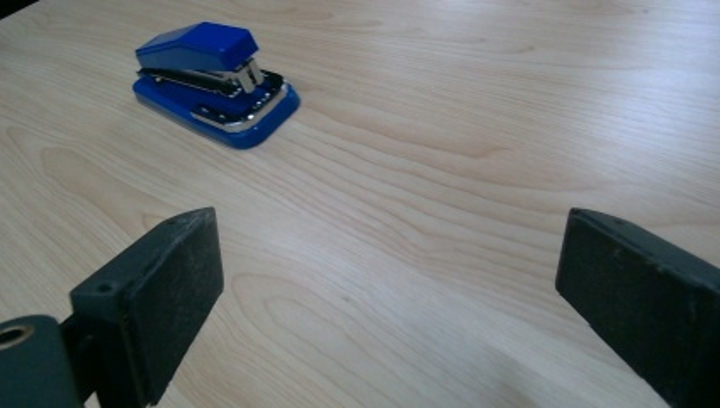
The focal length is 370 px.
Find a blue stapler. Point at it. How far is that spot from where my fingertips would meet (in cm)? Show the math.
Where the fingertips would meet: pixel (388, 225), depth ≈ 11.2 cm
Blue stapler: pixel (202, 84), depth ≈ 23.3 cm
Ahead = object depth − fingertip depth = 23.3 − 11.2 = 12.1 cm
Right of the fingertips ≈ -10.8 cm
Down from the fingertips ≈ -8.2 cm
Total distance = √(ahead² + right² + down²) = √(12.1² + (-10.8)² + (-8.2)²) = 18.2 cm
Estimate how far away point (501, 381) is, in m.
0.13
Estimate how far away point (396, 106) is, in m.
0.23
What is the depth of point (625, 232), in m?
0.08
